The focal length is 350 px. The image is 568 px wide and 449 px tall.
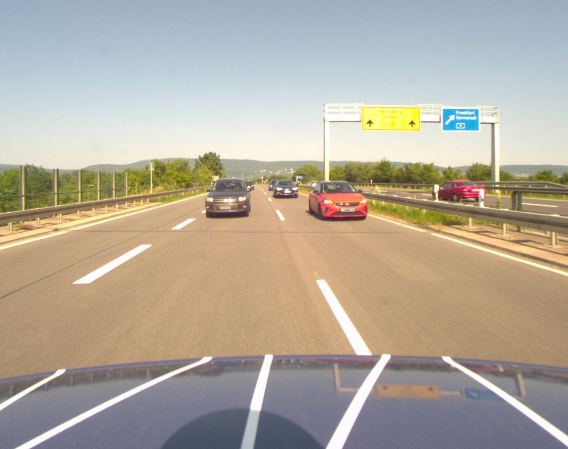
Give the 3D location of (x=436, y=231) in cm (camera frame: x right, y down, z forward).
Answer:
(420, 15, 983)

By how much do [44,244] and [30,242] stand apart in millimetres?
661

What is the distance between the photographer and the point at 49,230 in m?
11.6

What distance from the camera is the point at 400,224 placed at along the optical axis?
1220 centimetres

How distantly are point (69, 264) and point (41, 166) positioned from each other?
40.1 meters

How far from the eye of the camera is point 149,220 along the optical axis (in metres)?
15.0

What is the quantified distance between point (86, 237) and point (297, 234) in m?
6.53

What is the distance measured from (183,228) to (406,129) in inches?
953

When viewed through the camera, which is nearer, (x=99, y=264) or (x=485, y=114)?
(x=99, y=264)

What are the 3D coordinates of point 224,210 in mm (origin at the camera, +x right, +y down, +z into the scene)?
(-2386, -571, 13796)

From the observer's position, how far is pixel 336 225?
478 inches

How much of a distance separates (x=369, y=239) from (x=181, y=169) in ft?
129

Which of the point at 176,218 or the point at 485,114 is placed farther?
the point at 485,114

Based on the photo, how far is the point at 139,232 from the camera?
11.4m

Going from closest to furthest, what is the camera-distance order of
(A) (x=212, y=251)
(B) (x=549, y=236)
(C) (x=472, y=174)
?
(B) (x=549, y=236), (A) (x=212, y=251), (C) (x=472, y=174)

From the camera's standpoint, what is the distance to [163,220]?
14.8 metres

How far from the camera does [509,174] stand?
35032 millimetres

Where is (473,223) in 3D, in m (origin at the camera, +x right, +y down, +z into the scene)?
(4.63, -0.07, 8.77)

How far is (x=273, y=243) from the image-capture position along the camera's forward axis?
9099 mm

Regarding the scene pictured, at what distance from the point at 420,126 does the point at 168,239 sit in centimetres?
2668

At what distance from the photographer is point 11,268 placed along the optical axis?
6.90 metres

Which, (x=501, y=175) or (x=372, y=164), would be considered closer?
(x=501, y=175)

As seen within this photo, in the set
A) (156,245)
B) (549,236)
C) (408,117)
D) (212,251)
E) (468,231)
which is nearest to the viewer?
(549,236)
